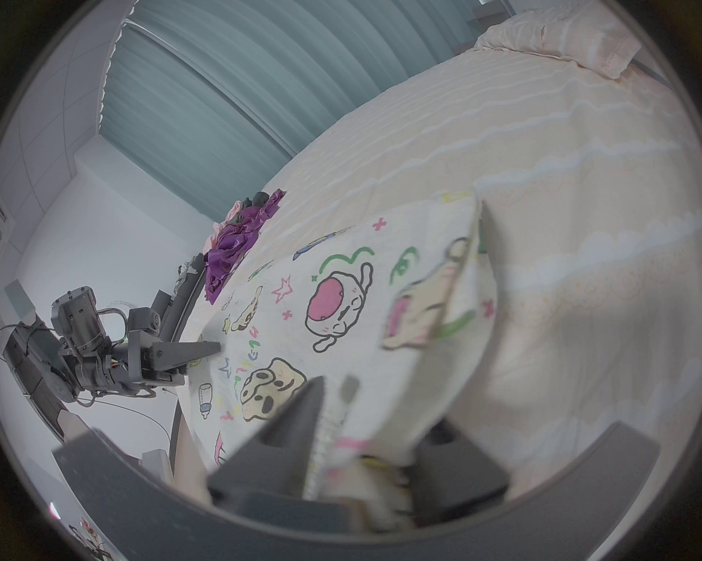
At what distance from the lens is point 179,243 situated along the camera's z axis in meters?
1.807

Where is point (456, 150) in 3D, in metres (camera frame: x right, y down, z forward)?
(0.102, -0.125, 0.144)

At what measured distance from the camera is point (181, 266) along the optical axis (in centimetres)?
190.2

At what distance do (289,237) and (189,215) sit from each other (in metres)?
2.581

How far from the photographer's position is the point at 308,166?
0.547 m

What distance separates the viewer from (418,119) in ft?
0.767

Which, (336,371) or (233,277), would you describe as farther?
(233,277)

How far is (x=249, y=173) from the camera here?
1.542m

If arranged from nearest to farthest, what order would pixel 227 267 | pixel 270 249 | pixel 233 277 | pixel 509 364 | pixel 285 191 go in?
1. pixel 509 364
2. pixel 270 249
3. pixel 233 277
4. pixel 227 267
5. pixel 285 191

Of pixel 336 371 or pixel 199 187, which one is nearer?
pixel 336 371

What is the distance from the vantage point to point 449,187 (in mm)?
129

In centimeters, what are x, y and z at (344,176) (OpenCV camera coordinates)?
(-0.9, -16.7, 27.9)

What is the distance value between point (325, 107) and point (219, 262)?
4.247 ft

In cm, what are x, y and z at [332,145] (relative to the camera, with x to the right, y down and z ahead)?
(-5.6, -42.0, 51.0)

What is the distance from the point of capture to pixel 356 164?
0.276 m

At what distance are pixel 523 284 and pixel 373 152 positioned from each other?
0.930 feet

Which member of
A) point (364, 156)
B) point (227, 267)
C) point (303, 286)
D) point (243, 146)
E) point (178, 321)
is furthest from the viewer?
point (178, 321)

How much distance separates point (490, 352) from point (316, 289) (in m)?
0.108

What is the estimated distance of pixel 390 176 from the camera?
7.48 inches

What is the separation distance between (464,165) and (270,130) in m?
1.653

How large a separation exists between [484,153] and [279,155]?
1.727 metres

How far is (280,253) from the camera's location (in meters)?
0.277

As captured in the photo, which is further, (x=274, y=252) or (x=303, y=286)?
(x=274, y=252)
